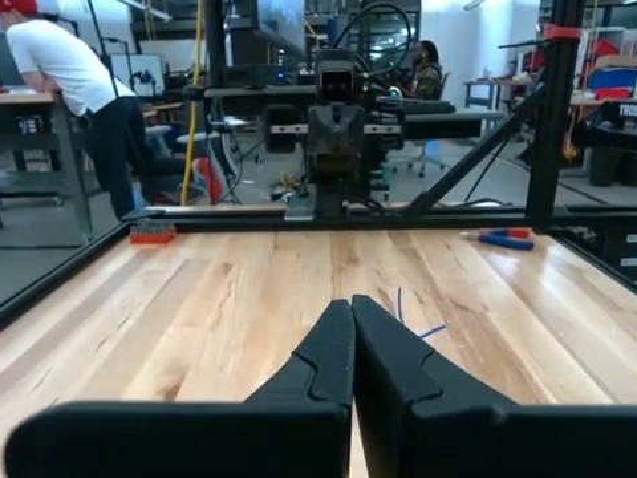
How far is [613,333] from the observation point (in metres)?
0.442

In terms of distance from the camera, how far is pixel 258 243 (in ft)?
2.259

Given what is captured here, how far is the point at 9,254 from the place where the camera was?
2349 millimetres

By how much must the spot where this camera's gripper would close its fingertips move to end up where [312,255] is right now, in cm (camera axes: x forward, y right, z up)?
(53.0, -1.8, -0.5)

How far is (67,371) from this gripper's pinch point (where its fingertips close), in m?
0.385

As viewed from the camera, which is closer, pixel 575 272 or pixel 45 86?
pixel 575 272

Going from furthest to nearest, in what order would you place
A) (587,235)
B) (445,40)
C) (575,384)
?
1. (445,40)
2. (587,235)
3. (575,384)

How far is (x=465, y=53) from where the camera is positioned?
4.643 m

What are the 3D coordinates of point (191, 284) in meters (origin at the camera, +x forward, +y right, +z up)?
(0.550, -0.163, -0.059)

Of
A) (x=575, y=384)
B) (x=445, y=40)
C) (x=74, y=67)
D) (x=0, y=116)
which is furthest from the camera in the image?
(x=445, y=40)

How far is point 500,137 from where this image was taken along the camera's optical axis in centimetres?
69.7

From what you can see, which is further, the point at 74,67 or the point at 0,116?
the point at 0,116

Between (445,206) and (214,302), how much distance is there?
48.1 cm

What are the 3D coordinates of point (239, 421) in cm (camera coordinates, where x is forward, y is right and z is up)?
(3.4, -0.6, -1.5)

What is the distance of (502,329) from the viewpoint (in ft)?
1.480

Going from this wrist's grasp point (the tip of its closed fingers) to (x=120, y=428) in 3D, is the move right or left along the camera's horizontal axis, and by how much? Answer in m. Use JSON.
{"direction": "left", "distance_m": 0.025}

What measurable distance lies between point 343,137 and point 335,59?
0.129 meters

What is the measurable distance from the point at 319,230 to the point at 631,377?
47.5 centimetres

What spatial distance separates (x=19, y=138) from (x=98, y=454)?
139.23 inches

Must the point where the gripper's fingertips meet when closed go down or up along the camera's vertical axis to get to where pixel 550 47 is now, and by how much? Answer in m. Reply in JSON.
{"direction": "up", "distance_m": 0.314}

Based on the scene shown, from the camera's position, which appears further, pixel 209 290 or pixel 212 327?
pixel 209 290

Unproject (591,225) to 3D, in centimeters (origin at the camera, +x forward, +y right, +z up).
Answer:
(75.6, 47.9, 2.4)

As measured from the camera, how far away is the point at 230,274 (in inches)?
22.84

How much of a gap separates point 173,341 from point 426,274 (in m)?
0.331

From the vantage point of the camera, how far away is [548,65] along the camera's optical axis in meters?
0.668

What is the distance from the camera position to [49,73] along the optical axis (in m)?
2.242

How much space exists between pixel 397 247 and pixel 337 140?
204 mm
